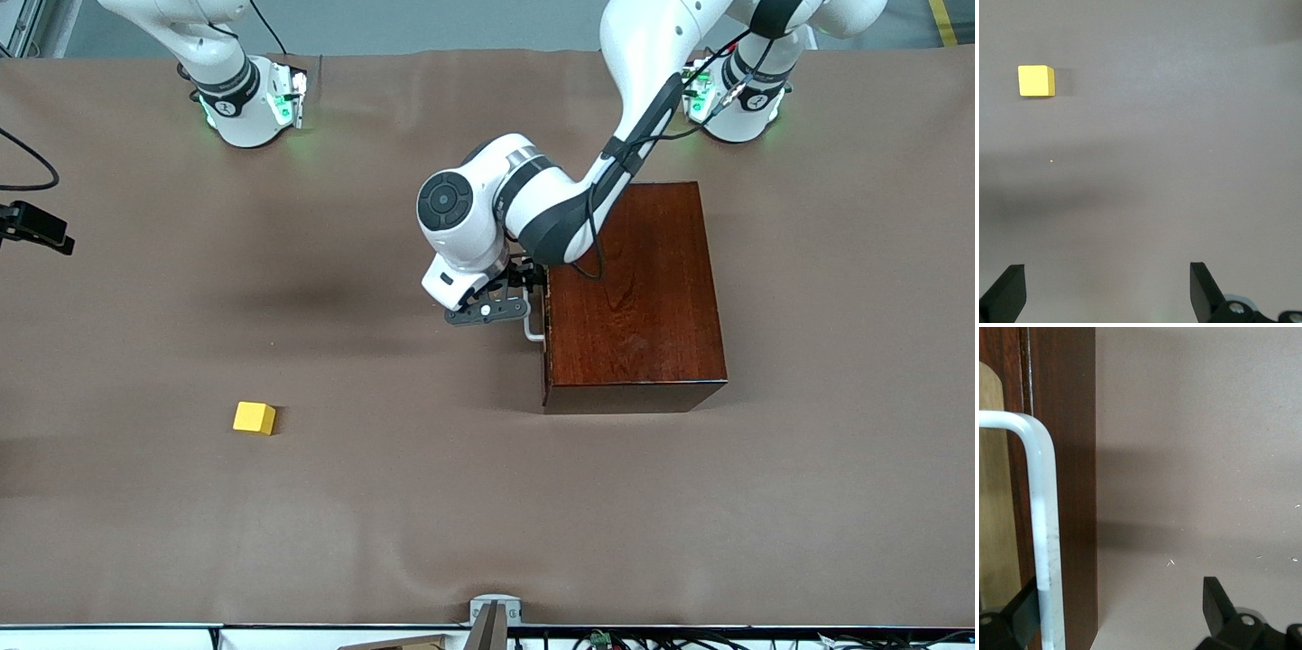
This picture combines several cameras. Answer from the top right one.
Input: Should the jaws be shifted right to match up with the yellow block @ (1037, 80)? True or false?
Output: False
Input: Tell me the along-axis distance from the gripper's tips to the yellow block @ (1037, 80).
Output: 12.9 inches
